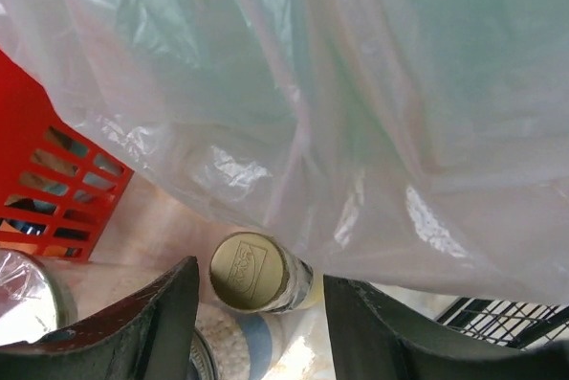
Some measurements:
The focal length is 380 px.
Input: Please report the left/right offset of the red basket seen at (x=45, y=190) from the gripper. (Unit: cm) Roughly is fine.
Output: Roughly 14 centimeters to the left for the red basket seen at (x=45, y=190).
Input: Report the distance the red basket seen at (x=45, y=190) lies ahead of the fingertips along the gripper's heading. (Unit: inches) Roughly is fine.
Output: The red basket seen at (x=45, y=190) is 3 inches ahead.
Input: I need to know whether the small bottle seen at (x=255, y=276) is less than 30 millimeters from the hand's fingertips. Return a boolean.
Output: true
